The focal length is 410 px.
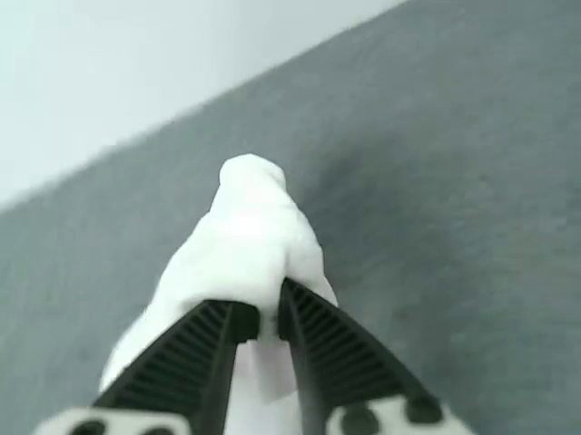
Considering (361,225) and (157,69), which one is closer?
(361,225)

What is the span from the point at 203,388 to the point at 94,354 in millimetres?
325

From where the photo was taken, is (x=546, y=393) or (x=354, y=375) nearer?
(x=354, y=375)

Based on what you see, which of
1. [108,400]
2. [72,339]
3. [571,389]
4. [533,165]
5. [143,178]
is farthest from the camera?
[143,178]

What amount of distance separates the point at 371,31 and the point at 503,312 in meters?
0.292

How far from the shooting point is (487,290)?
12.16 inches

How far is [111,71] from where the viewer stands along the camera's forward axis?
36.9 cm

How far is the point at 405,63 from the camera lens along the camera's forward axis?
0.394 m

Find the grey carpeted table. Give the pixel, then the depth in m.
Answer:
(454, 181), 0.344 m

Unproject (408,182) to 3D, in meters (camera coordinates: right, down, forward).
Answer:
(0.103, -0.031, 0.352)

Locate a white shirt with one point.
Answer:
(254,227)

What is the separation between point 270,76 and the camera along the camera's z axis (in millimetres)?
426

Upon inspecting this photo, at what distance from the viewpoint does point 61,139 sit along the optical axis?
1.336 feet

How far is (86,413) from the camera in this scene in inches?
2.90

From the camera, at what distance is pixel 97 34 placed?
339 mm

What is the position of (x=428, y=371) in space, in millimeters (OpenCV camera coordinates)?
(101, 111, 298)

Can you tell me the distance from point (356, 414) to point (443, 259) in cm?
27.3

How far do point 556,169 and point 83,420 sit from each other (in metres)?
0.366

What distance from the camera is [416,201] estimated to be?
0.345 m
